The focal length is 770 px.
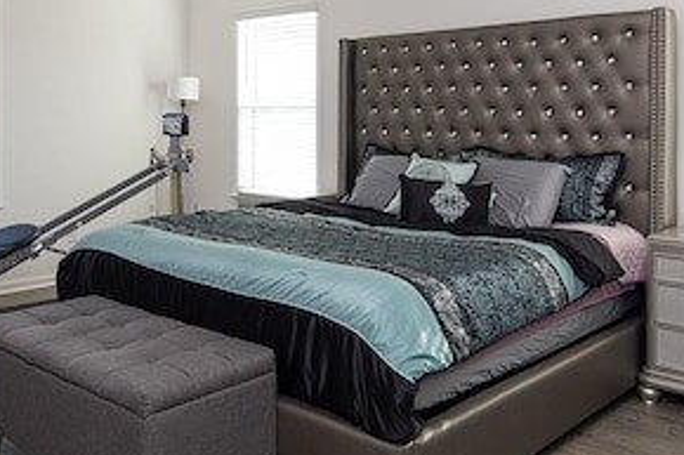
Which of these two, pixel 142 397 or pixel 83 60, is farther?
pixel 83 60

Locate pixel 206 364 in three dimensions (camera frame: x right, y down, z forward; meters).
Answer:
(-0.42, 0.42, 2.45)

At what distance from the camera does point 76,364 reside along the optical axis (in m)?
2.51

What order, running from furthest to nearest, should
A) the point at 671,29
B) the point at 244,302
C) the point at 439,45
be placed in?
the point at 439,45
the point at 671,29
the point at 244,302

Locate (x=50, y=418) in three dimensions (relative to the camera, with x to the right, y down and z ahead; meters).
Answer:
(-0.96, 0.62, 2.59)

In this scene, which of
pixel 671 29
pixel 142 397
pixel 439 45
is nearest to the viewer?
pixel 142 397

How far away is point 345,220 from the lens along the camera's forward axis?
4003 mm

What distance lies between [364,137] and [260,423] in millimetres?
3053

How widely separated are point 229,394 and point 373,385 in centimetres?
46

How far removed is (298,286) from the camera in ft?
8.60

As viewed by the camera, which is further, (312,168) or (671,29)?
(312,168)

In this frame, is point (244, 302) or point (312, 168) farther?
point (312, 168)

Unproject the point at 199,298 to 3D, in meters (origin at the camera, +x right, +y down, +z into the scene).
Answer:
(-0.54, 0.26, 2.94)

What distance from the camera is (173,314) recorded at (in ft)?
10.0

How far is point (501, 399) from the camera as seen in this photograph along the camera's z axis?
8.75 feet

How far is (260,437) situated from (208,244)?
3.20 ft

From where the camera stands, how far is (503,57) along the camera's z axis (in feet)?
14.6

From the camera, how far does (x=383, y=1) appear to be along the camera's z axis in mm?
5198

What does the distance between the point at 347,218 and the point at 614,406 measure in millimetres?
1574

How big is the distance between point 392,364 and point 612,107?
2.38m

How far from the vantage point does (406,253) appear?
3068mm

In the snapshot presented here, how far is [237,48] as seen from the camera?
247 inches

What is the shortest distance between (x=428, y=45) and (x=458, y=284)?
2581mm
